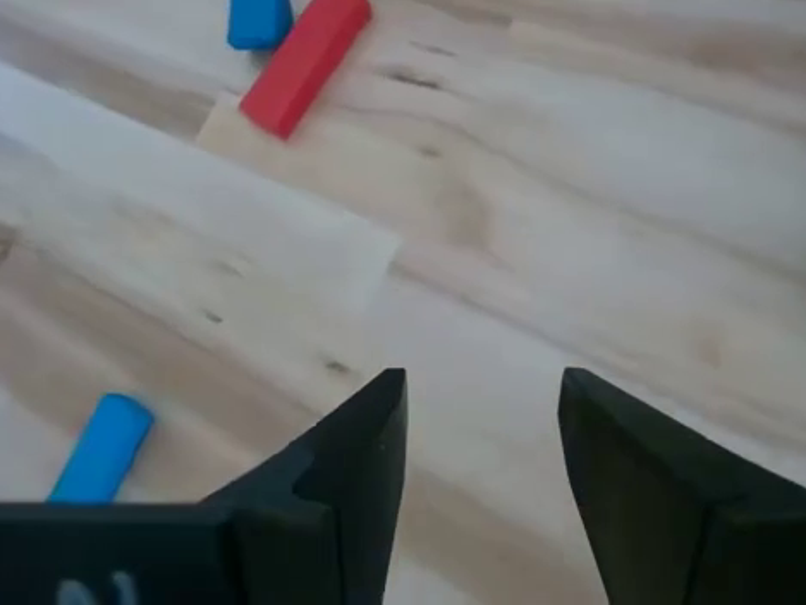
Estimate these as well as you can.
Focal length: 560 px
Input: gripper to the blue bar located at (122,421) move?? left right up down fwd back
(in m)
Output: 0.169 m to the left / 0.100 m down / 0.144 m forward.
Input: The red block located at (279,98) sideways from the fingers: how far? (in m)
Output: 0.096 m to the left.
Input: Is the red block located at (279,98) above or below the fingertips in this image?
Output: Above.
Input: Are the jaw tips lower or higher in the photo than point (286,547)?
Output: Higher.
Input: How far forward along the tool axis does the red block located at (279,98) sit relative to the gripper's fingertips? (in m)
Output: 0.225 m.
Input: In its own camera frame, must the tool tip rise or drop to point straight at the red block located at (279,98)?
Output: Up.
